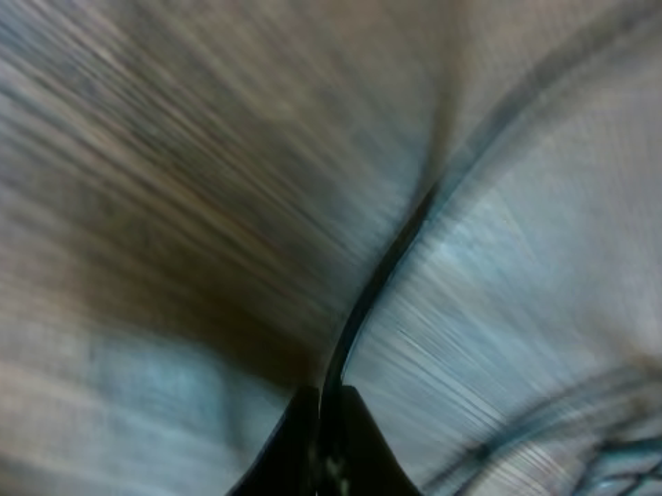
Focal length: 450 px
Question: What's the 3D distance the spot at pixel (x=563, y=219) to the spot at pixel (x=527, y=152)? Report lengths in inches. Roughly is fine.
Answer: 1 inch

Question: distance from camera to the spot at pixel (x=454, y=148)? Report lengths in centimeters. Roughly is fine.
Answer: 8 centimeters

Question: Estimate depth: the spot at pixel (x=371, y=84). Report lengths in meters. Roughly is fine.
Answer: 0.07 meters

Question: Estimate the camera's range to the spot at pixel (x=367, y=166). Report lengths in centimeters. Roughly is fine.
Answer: 8 centimeters

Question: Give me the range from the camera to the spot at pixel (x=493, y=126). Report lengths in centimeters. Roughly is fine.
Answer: 8 centimeters

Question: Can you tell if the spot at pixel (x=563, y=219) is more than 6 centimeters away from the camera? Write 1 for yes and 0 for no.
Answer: 1

